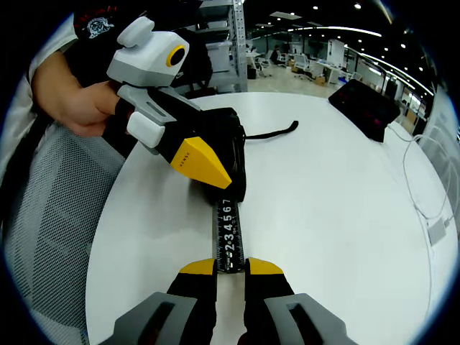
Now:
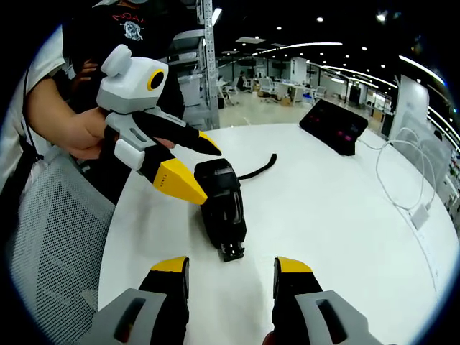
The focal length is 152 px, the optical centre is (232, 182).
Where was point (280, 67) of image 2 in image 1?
[317, 46]
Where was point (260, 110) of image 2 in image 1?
[293, 85]
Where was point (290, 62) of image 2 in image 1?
[327, 43]
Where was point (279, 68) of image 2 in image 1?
[316, 47]
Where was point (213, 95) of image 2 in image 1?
[242, 62]
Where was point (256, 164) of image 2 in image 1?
[275, 128]
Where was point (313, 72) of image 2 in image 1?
[351, 57]
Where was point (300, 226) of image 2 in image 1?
[310, 200]
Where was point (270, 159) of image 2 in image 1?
[291, 125]
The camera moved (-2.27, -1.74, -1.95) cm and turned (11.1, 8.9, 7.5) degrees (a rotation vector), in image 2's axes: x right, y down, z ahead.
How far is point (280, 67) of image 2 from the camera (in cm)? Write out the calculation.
Same point in image 1: (317, 46)
Lens distortion: too large to triangulate
Depth ≈ 406.6 cm
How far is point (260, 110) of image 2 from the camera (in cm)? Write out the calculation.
Same point in image 1: (293, 85)
Lens distortion: too large to triangulate
Depth ≈ 314.3 cm
